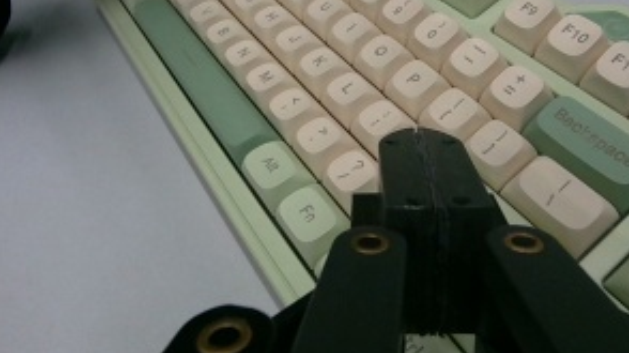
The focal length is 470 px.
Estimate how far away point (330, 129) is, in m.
0.156
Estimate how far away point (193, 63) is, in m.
0.190
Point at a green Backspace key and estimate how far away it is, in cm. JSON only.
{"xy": [595, 150], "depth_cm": 12.9}
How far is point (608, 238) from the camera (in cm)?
12.2
